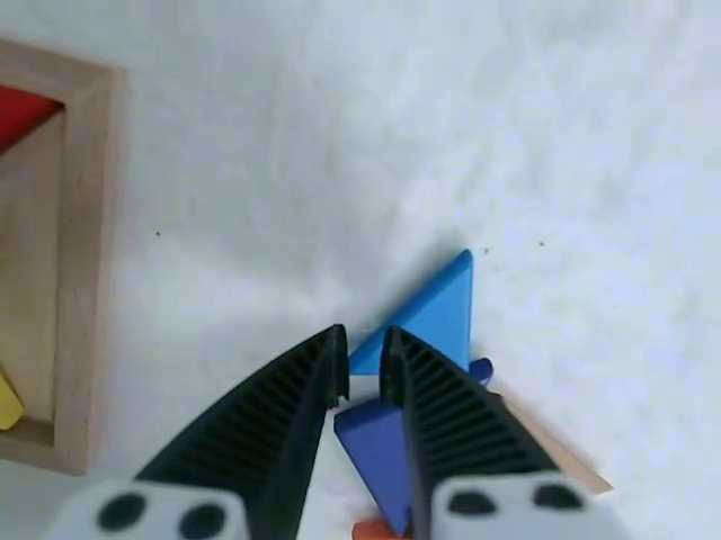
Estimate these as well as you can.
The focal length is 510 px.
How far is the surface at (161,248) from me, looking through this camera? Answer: 133 mm
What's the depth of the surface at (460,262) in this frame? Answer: 124 mm
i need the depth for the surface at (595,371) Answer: 141 mm
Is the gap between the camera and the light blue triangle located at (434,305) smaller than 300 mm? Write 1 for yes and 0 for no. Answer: 1
